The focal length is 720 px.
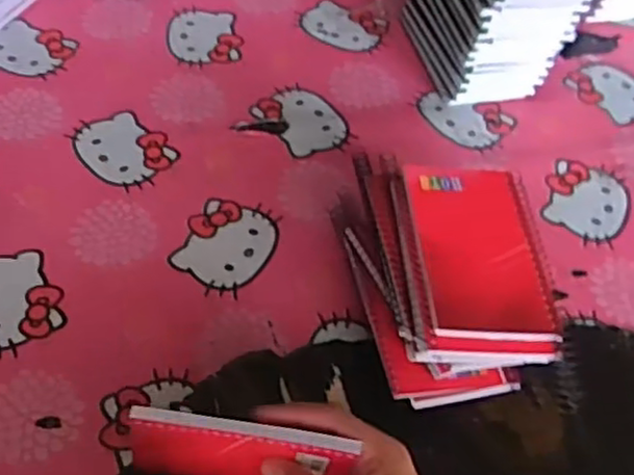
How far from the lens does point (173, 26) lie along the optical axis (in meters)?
0.70

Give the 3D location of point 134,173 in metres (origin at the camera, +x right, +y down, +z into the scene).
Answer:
(-0.157, -0.055, 0.592)

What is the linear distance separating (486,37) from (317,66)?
163 mm

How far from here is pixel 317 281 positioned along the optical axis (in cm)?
56.3

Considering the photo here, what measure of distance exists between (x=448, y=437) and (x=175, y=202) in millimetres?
274

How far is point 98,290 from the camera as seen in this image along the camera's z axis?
524 mm

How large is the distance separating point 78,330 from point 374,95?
358 millimetres

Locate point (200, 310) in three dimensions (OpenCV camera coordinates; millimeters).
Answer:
(-89, 54, 530)

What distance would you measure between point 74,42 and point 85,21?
0.03 metres

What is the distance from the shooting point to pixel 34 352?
488 millimetres

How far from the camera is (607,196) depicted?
2.178 ft

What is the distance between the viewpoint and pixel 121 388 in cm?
48.5

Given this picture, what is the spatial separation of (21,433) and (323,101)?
39.4 centimetres

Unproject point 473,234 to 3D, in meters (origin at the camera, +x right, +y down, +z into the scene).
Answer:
(0.101, -0.003, 0.497)

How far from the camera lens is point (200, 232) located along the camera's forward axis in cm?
57.1

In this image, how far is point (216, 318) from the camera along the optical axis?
0.53 m

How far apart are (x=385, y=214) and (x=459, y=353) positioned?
0.11 meters

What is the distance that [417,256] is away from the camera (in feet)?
1.57
